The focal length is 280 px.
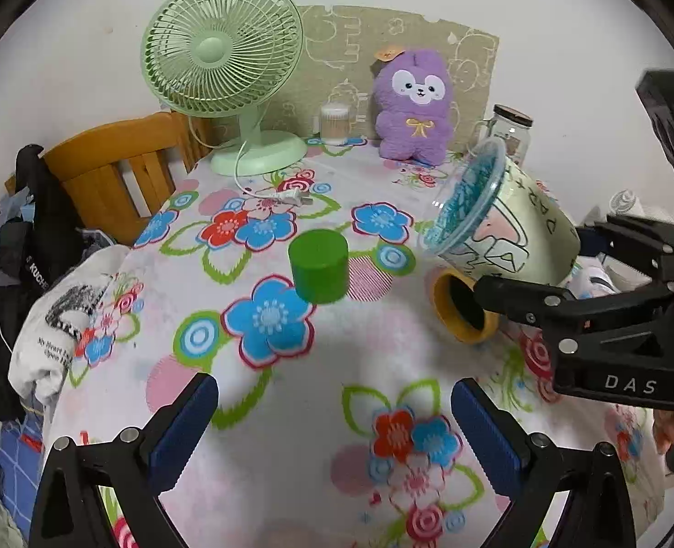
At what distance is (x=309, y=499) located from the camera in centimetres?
14.1

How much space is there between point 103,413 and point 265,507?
0.166 metres

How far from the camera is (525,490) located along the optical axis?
4.4 centimetres

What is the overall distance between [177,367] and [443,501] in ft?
0.767

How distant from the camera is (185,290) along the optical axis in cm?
25.8

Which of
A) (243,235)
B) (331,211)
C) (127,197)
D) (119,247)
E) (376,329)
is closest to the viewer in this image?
(376,329)

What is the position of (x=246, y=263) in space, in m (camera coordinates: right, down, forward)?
(-0.095, -0.012, 0.285)

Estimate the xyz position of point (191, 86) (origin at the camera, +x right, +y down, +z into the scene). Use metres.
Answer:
(-0.185, -0.247, 0.269)

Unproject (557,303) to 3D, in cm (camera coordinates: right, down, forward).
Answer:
(9.1, 1.0, 8.9)

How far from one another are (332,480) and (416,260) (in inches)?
8.80

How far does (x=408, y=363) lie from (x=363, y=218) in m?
0.191

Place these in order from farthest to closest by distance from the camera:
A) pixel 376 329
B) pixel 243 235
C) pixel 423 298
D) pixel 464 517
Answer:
pixel 243 235 > pixel 423 298 > pixel 376 329 > pixel 464 517

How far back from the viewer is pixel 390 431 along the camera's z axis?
17.5 cm

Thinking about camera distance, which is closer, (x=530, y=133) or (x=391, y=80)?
(x=391, y=80)

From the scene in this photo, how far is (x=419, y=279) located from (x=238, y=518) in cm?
26.1

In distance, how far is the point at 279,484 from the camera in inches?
5.79

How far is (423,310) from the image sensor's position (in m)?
0.248

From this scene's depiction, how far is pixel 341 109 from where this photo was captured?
45.3 centimetres

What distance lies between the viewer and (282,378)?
202mm

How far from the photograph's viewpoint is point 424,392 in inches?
7.70

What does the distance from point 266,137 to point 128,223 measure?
1.711ft

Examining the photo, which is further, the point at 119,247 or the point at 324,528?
the point at 119,247

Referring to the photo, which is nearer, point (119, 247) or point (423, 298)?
point (423, 298)
